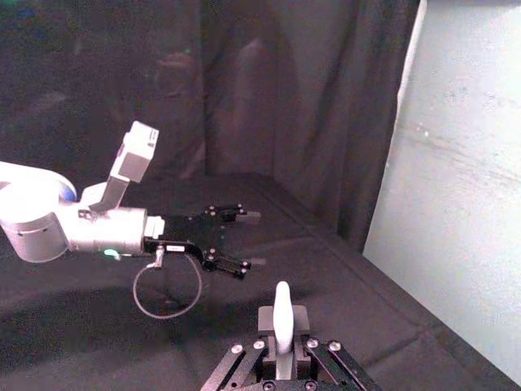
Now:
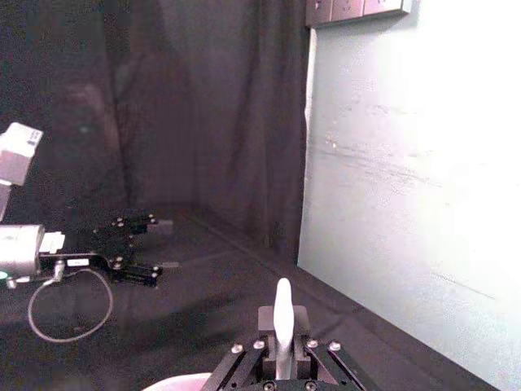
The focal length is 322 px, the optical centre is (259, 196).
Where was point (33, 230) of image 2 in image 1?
[140, 215]
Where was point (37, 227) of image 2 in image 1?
[143, 212]
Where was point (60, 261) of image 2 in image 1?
[161, 246]
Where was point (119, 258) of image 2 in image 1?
[212, 250]
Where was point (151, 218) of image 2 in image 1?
[240, 208]
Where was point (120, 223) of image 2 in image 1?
[213, 212]
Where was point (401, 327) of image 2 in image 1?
[470, 336]
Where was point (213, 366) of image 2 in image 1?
hidden
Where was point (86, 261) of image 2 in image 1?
[182, 248]
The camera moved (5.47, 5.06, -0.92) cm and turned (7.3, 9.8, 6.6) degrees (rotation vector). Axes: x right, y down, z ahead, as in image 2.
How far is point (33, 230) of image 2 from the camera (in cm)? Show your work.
In image 1: (140, 215)
Lens distortion: small
With the camera's turn undone = (140, 215) rotated by (-7.3, -9.8, -6.6) degrees = (75, 279)
Disparity in y = 279 - 230 = 49 px
Pixels from centre = 279 - 196 = 83 px
Depth = (focal length * move down - pixels from centre * move ahead) / disparity = (322 * 5.06 - 83 * (-0.92)) / 49 = (1629.32 - (-76.36)) / 49 = 1705.68 / 49 = 34.8 cm
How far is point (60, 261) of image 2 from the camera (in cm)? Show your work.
In image 1: (161, 246)
Lens distortion: small
With the camera's turn undone = (161, 246) rotated by (-7.3, -9.8, -6.6) degrees = (102, 310)
Disparity in y = 310 - 261 = 49 px
Pixels from centre = 310 - 196 = 114 px
Depth = (focal length * move down - pixels from centre * move ahead) / disparity = (322 * 5.06 - 114 * (-0.92)) / 49 = (1629.32 - (-104.88)) / 49 = 1734.2 / 49 = 35.4 cm
